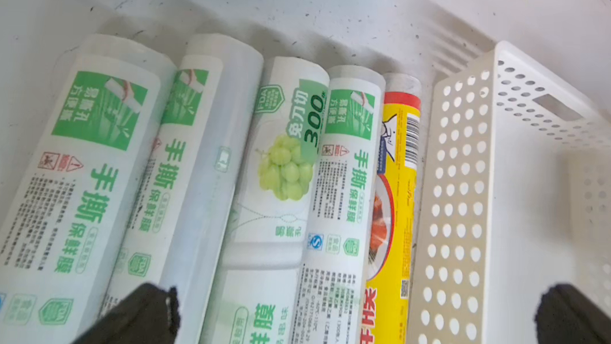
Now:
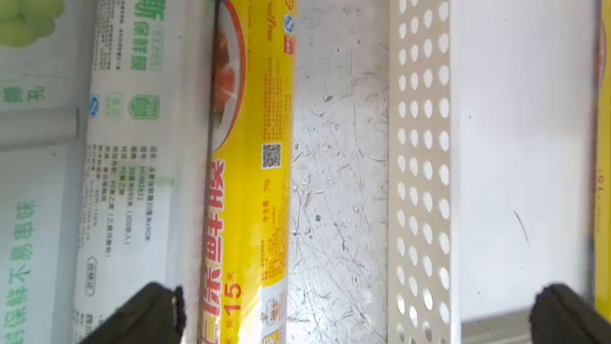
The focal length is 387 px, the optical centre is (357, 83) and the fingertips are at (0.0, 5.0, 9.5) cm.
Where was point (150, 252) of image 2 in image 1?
out of view
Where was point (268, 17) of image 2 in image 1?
[407, 190]
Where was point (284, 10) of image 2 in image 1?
[414, 186]
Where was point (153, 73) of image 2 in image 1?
[357, 224]
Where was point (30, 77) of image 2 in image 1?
[298, 220]
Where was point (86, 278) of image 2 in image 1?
out of view
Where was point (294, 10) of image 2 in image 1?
[416, 185]
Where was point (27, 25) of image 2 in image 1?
[300, 186]
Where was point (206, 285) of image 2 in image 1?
out of view
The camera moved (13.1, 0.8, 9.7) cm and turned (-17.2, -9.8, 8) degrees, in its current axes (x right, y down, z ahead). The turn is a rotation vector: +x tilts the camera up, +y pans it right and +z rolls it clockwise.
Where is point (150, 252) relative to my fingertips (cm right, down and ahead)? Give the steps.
Same point in image 1: out of view, so can't triangulate
Estimated depth ≈ 15.1 cm
Right of the camera ≈ -8.1 cm
Down from the camera ≈ 6.2 cm
Offset = (right, down, depth) - fingertips = (-8.1, 6.2, 15.1) - (0.0, 5.0, 9.5) = (-8.1, 1.2, 5.6) cm
Between the fingers? no
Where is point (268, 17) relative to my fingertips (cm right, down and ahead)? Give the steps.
Same point in image 1: (407, 190)
Lens distortion: small
With the camera's turn undone = (407, 190) rotated by (17.2, 9.8, -8) degrees = (480, 60)
Disparity in x = 480 - 268 = 212 px
Pixels from centre = 480 - 357 = 123 px
Depth = (focal length * move right - pixels from centre * move ahead) / disparity = (387 * 13.1 - 123 * 9.7) / 212 = (5069.7 - 1193.1) / 212 = 3876.6 / 212 = 18.3 cm
Right of the camera ≈ -4.2 cm
Down from the camera ≈ -2.9 cm
Offset = (right, down, depth) - fingertips = (-4.2, -2.9, 18.3) - (0.0, 5.0, 9.5) = (-4.2, -7.9, 8.8) cm
Between the fingers? no
